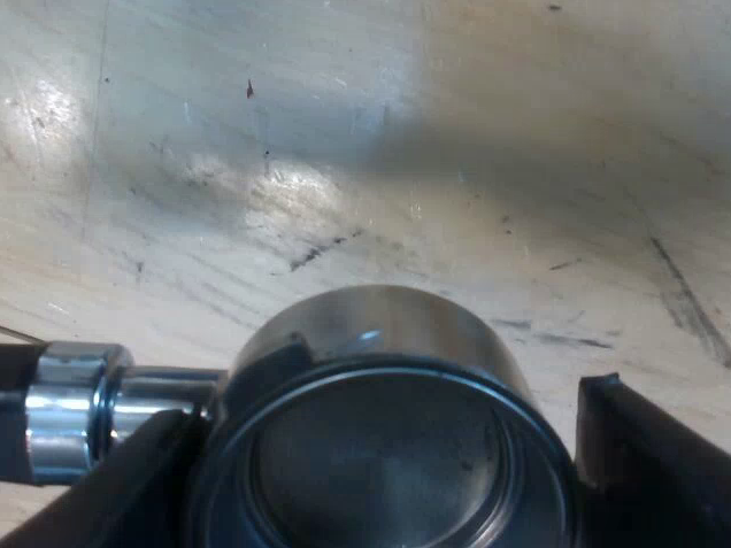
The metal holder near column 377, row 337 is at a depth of 0.101 metres.
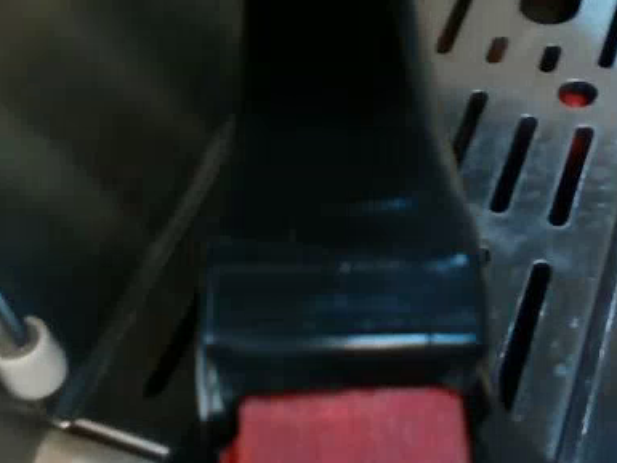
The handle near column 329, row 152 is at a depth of 0.099 metres.
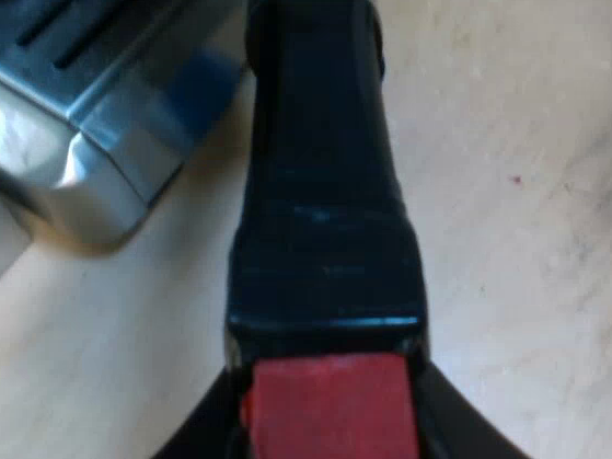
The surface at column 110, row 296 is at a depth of 0.251 metres.
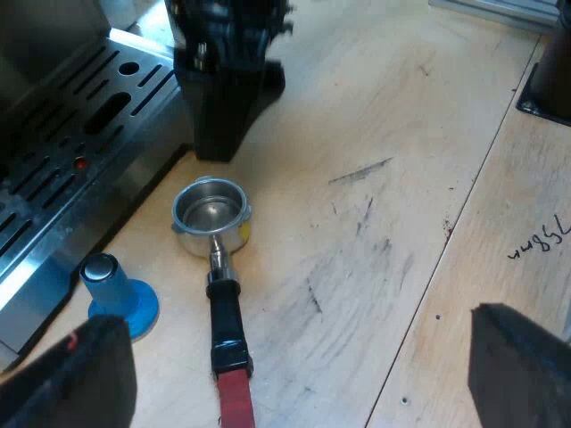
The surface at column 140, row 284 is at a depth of 0.418 metres.
